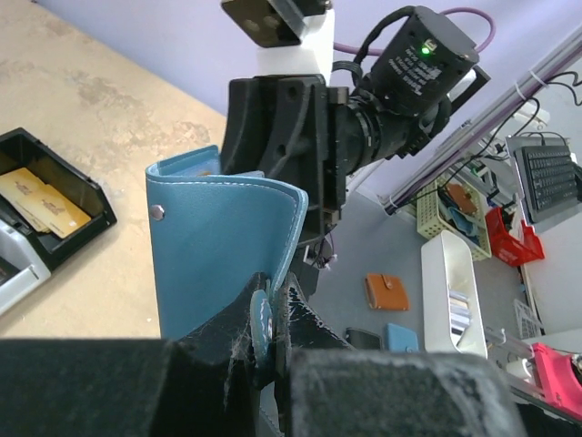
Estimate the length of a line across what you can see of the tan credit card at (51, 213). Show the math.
Physical size ≈ 5.0 cm
Edge pixels: (44, 223), (64, 197)
Apparent size = √((64 − 44)² + (223 − 197)²) = 33 px
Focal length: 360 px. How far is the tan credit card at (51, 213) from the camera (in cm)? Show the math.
Distance = focal length × physical size / apparent size = 360 × 5.0 / 33 = 54.5 cm
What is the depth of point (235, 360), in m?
0.059
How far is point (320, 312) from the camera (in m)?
0.684
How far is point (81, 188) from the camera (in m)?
0.524
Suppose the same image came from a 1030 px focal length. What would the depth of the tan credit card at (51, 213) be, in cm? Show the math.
Distance = focal length × physical size / apparent size = 1030 × 5.0 / 33 = 156.1 cm
